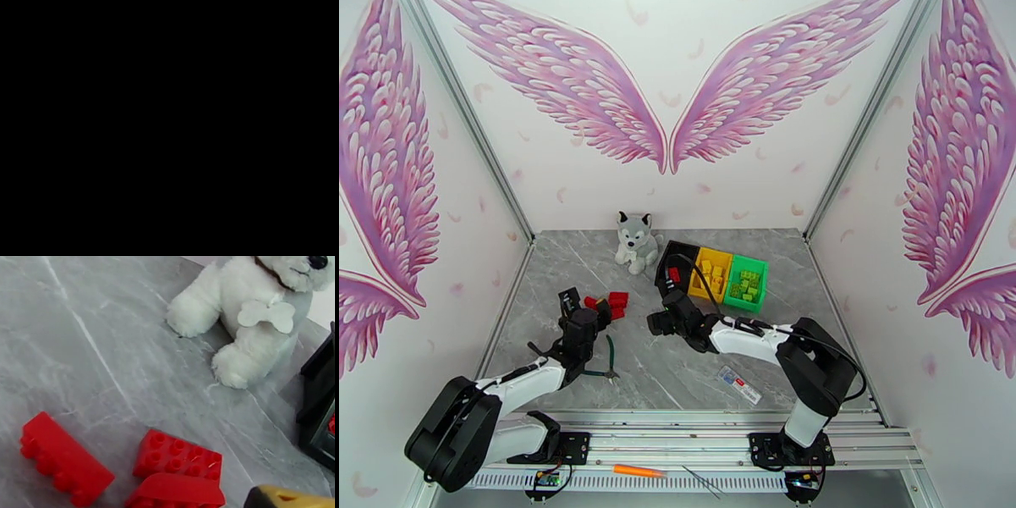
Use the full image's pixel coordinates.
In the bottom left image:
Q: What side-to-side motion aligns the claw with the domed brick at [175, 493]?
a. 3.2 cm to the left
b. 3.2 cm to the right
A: b. 3.2 cm to the right
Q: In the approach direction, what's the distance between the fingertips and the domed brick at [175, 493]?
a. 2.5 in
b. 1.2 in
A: a. 2.5 in
